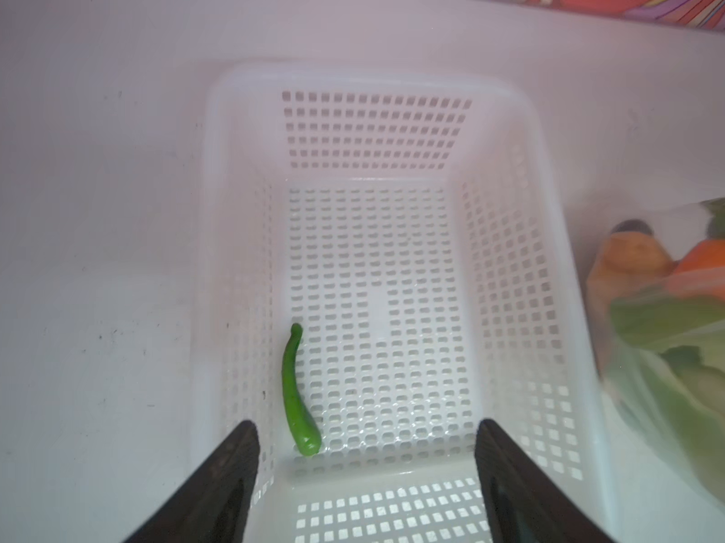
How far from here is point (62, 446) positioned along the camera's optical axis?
0.253 m

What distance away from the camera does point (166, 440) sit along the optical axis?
0.263 metres

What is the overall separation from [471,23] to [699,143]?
1.176 ft

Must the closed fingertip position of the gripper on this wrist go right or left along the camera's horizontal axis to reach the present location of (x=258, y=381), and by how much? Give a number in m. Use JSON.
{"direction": "left", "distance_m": 0.084}

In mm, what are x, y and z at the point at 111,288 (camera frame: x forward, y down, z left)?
(281, 14, 229)

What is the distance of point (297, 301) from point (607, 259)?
0.980 feet

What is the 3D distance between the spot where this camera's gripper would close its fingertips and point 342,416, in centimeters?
19.9

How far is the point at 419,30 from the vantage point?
0.393 metres

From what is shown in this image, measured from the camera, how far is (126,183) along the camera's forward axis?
0.992ft

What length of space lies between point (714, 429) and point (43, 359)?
1.604 feet

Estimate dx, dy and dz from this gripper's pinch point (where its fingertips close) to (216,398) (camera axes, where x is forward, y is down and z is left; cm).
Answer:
(9.5, 2.4, 9.1)

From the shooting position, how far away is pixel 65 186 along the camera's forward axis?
0.295 m

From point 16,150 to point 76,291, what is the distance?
5.87 inches

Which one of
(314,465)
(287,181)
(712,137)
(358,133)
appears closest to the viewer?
(314,465)

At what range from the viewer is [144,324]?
27.9 centimetres

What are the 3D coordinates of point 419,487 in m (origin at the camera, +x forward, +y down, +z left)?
(0.257, 0.170, -0.048)

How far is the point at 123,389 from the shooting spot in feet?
0.873

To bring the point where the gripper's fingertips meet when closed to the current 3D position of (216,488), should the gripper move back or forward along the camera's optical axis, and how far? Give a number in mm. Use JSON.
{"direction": "back", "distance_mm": 24}

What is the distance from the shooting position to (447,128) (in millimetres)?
287

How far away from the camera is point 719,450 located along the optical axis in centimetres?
17.7

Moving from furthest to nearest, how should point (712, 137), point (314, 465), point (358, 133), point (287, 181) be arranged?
point (712, 137)
point (287, 181)
point (358, 133)
point (314, 465)

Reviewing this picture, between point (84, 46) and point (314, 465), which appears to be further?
point (84, 46)

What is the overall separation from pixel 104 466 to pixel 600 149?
618 millimetres

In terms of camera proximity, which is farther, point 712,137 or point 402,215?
point 712,137

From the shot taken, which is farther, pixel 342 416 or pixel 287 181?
pixel 287 181

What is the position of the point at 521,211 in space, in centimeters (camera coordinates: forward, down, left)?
(25.0, -4.7, -13.3)

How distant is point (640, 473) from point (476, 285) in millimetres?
251
